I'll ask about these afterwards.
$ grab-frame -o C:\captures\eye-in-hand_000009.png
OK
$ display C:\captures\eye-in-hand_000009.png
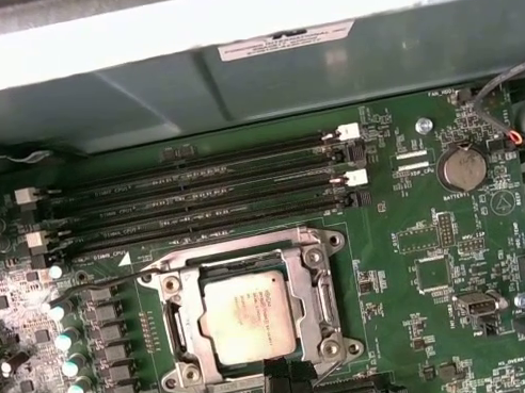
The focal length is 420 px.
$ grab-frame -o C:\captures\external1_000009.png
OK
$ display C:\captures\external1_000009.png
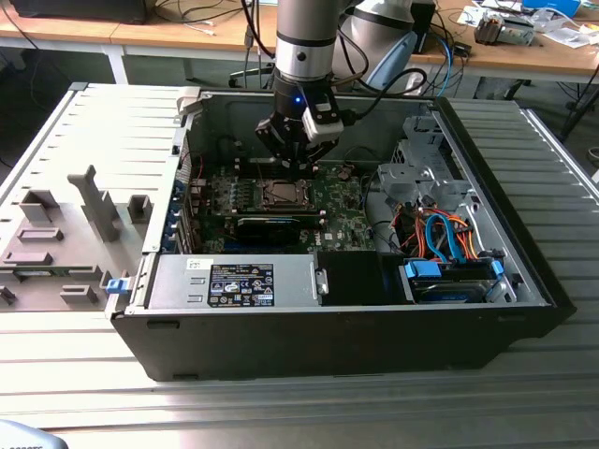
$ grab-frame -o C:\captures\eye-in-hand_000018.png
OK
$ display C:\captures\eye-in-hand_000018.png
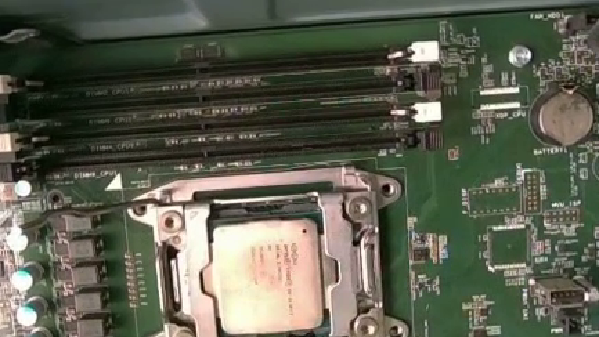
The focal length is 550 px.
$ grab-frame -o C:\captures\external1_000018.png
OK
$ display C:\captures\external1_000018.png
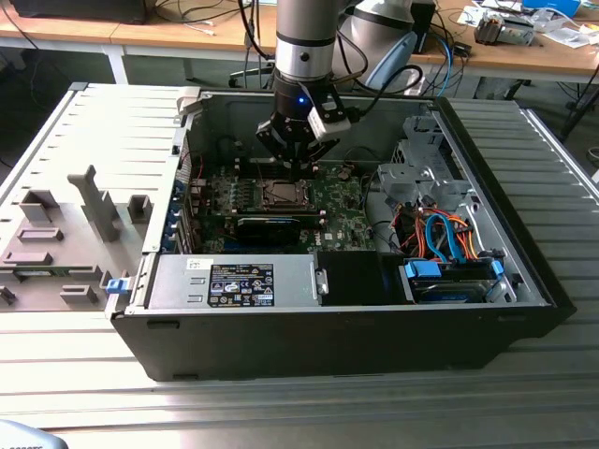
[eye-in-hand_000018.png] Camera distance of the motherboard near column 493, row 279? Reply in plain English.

That's 21.1 cm.

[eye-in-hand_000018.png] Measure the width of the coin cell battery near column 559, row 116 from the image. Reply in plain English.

Roughly 2.3 cm.

